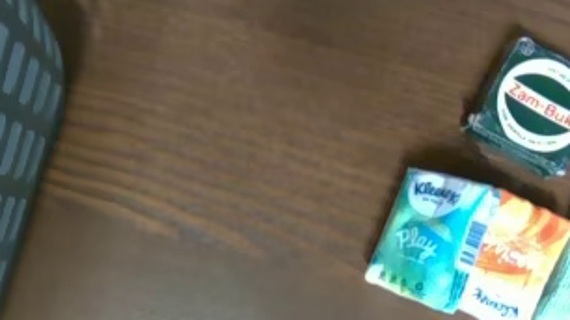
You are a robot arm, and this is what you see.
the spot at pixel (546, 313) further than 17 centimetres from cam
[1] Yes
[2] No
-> 1
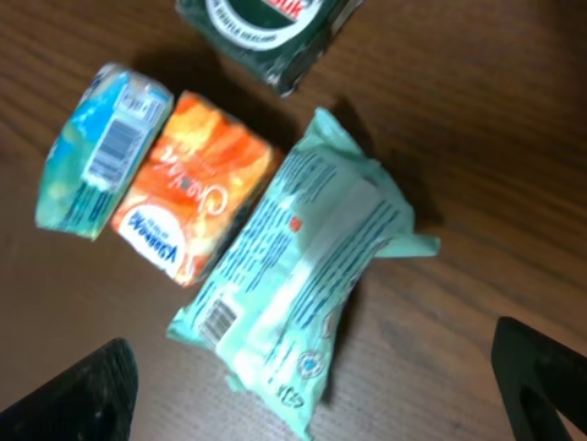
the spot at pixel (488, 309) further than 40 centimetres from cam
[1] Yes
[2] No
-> 2
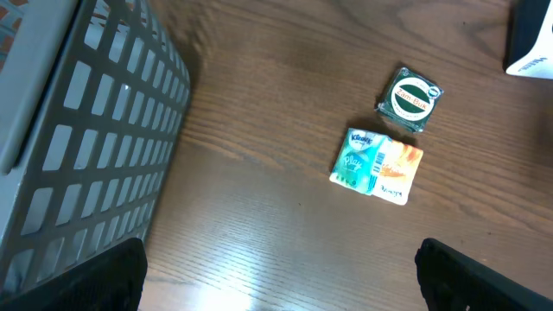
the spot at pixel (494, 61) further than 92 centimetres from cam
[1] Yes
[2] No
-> 2
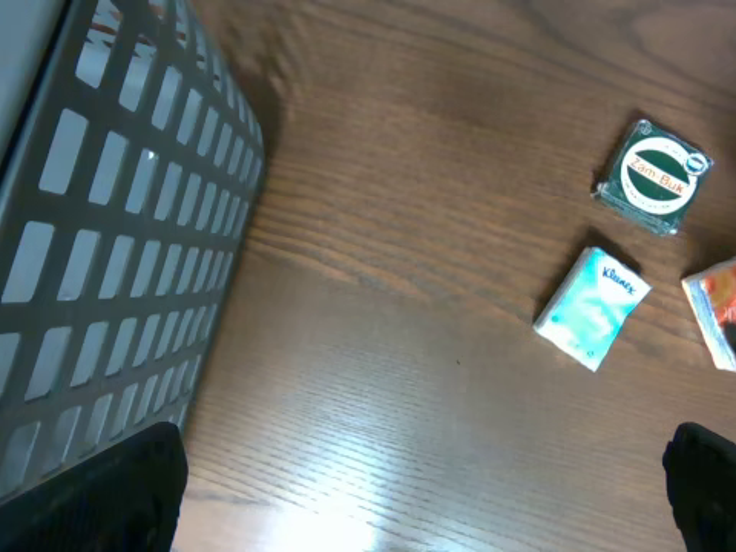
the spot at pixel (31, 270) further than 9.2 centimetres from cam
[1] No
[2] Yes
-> 2
